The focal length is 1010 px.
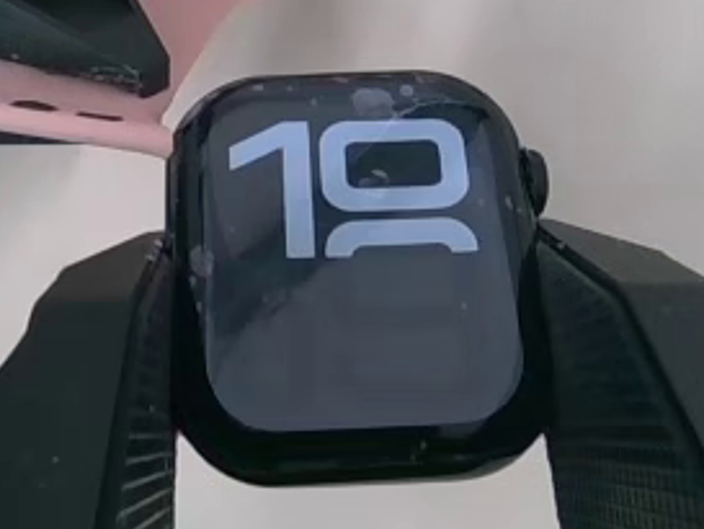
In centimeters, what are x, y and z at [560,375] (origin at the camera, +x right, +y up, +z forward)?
(1.7, -0.9, 9.0)

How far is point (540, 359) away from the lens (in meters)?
0.091

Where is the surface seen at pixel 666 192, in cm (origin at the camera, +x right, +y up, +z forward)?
(4.9, 1.2, 16.7)

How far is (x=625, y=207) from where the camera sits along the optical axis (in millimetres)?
171

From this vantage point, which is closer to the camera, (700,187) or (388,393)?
(388,393)

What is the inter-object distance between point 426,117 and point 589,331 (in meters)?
0.027

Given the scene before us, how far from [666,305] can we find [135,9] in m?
0.093

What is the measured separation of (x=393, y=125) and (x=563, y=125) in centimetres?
8.6

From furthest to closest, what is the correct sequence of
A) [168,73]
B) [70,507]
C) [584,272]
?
[168,73]
[584,272]
[70,507]

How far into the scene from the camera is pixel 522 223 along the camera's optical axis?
0.312 ft

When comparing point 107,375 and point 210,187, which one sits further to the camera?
point 210,187

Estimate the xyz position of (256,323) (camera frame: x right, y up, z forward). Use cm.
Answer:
(-0.8, -0.5, 8.9)

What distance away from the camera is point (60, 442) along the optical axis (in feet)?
0.216

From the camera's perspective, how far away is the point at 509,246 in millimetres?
94

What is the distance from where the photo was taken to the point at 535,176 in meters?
0.103

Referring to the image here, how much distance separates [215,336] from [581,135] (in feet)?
0.342

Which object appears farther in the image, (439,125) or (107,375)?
(439,125)

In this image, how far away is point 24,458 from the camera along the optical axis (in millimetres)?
65

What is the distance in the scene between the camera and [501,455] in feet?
0.291

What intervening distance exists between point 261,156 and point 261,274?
0.48 inches

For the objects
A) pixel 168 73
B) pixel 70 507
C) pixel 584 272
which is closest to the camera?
pixel 70 507

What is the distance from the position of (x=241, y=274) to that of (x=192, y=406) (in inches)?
0.48

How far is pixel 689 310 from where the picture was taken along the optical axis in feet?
0.256
